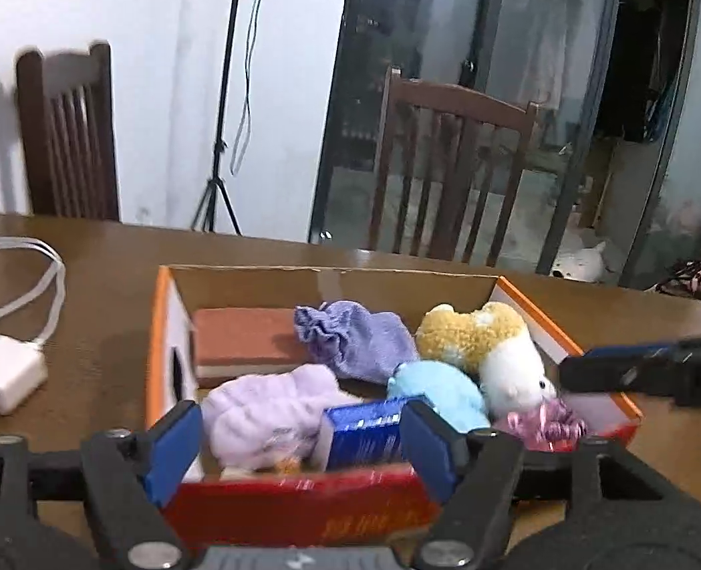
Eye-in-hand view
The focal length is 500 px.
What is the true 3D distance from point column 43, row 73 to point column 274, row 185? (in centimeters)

135.7 centimeters

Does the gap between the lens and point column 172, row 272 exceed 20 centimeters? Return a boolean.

True

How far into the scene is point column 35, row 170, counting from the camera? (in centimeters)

61.3 centimeters

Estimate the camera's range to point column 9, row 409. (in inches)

11.2 inches

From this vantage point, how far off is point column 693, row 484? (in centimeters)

34.8 centimeters

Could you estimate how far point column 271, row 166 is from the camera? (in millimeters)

1873 millimeters

